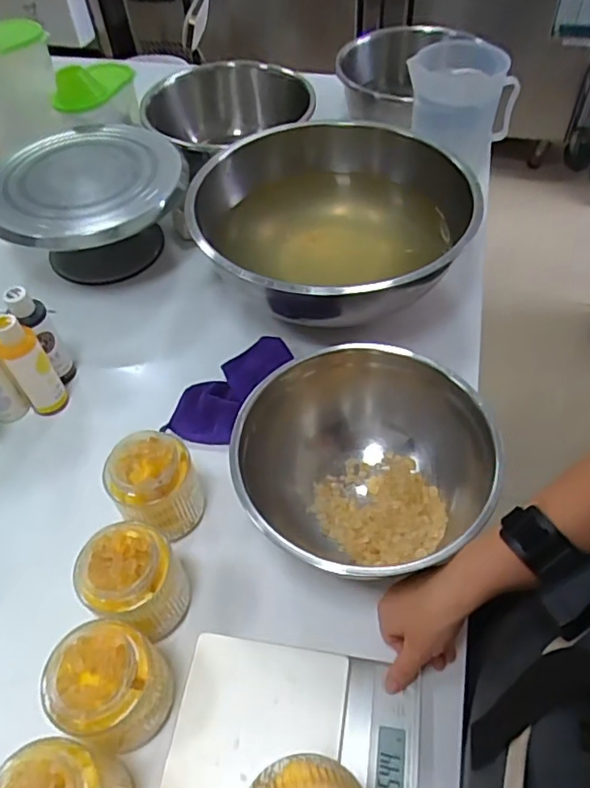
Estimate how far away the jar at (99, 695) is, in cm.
48.0
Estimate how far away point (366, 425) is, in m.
0.540
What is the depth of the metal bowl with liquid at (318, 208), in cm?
80.2
